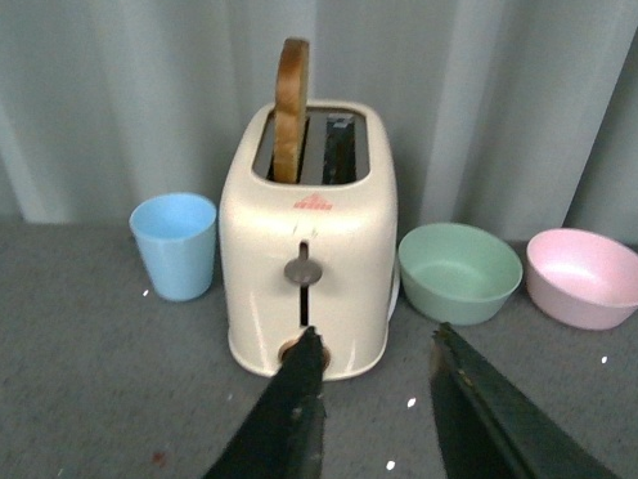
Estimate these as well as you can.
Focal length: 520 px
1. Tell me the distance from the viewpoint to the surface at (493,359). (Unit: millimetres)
456 millimetres
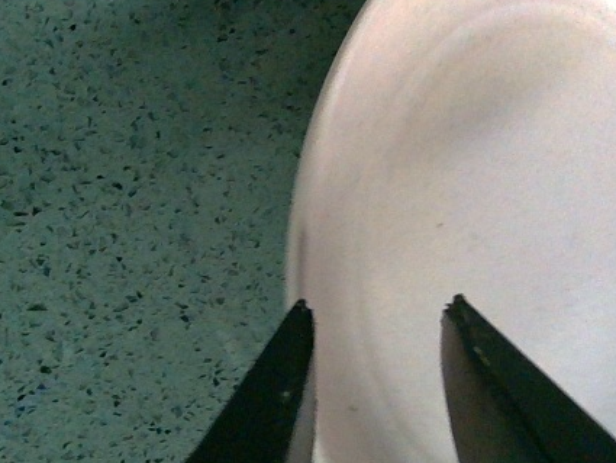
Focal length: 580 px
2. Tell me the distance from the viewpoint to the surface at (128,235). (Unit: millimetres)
158 millimetres
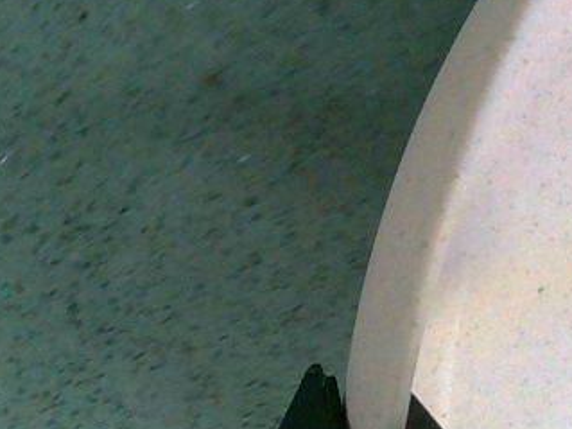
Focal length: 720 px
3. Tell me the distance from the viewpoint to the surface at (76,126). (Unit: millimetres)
214 millimetres
